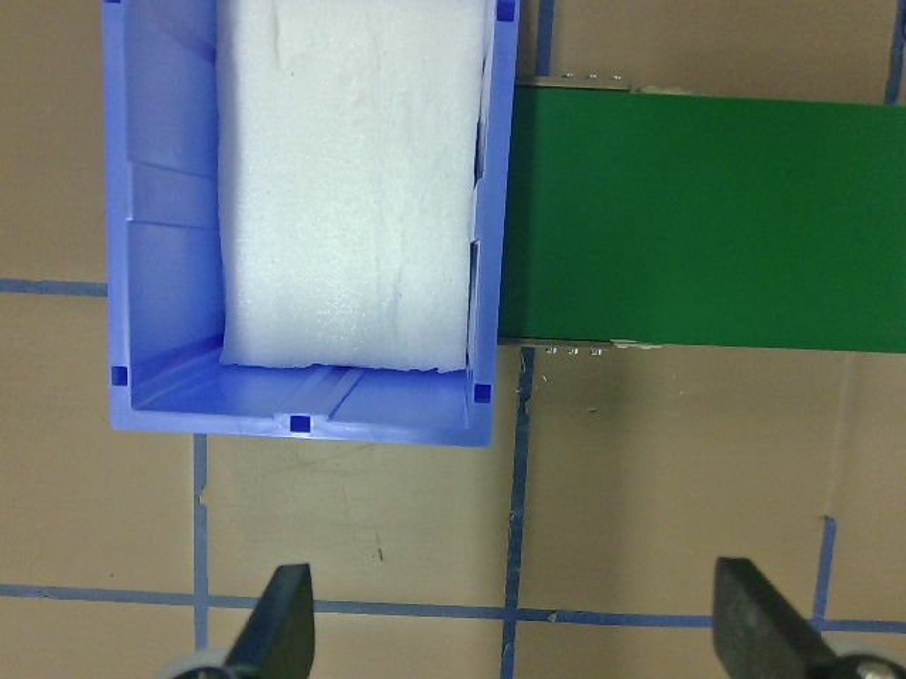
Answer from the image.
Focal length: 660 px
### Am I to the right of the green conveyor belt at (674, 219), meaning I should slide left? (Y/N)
N

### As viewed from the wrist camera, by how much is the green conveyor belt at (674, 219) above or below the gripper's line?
Up by 104 mm

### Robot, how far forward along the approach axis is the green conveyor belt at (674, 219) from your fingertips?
Approx. 250 mm

